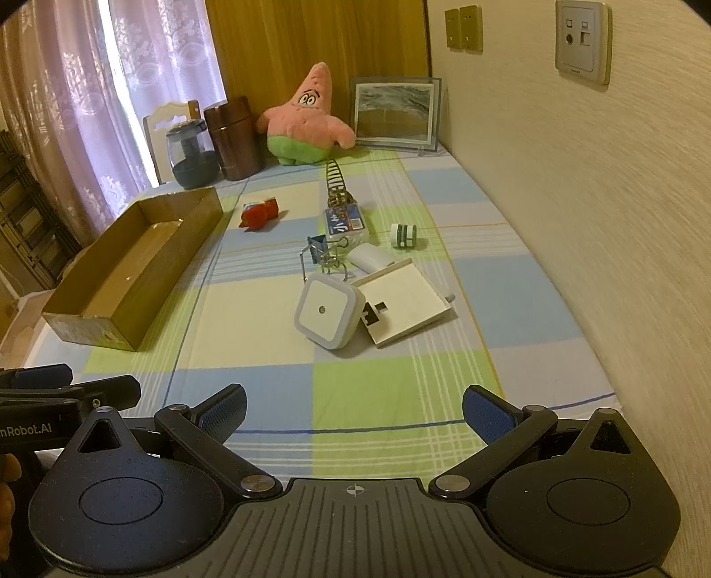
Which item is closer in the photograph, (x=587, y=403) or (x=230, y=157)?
(x=587, y=403)

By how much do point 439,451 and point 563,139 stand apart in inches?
13.43

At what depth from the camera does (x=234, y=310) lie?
40.1 centimetres

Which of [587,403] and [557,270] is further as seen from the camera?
[557,270]

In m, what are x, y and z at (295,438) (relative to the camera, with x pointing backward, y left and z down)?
(-0.272, 0.051, 0.114)

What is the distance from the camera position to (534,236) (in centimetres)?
39.4

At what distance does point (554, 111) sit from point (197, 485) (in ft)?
1.377

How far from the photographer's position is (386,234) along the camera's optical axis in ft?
1.542

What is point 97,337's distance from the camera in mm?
363

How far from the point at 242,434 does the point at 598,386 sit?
0.347 meters

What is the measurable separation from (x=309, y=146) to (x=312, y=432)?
23.30 inches

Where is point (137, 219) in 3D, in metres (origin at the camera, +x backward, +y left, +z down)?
(-0.584, 0.463, -0.189)

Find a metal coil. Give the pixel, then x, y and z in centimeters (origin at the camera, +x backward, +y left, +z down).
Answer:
(336,182), at (-47.1, 2.6, -18.5)

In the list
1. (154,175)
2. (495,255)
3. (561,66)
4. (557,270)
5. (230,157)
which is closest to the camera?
(561,66)

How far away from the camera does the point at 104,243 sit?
1.642ft

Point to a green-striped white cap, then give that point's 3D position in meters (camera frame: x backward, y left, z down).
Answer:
(405, 234), at (-0.422, -0.067, -0.094)

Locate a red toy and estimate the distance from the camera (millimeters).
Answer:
(260, 214), 511 millimeters

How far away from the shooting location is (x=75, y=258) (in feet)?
5.538

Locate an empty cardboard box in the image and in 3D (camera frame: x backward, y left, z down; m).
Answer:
[129,271], at (-0.502, 0.406, -0.065)

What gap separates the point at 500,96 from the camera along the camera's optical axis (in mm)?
384

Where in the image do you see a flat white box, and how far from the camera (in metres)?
(407,307), 0.353 metres

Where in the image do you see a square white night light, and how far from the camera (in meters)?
(327, 309), 0.322 meters

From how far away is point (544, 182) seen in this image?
0.341 m
